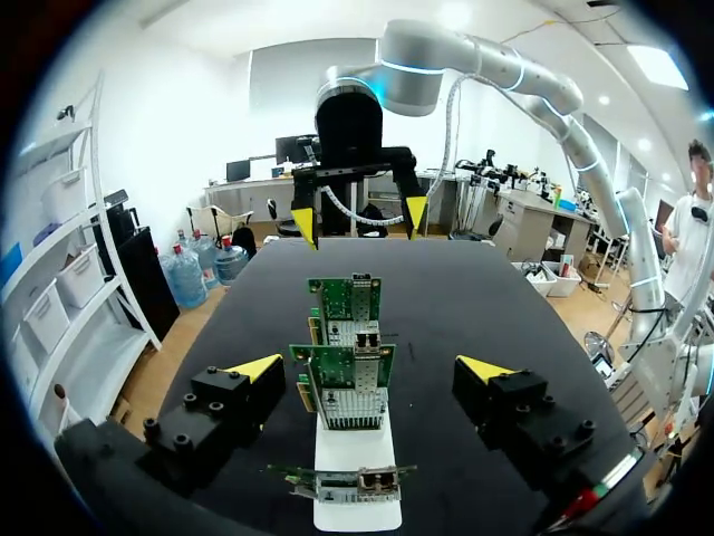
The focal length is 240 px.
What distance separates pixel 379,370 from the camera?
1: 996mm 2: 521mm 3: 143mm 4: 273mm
3
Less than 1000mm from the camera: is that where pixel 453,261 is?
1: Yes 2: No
1
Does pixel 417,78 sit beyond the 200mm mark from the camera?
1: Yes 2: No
1
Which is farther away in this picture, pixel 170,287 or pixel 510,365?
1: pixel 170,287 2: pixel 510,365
1
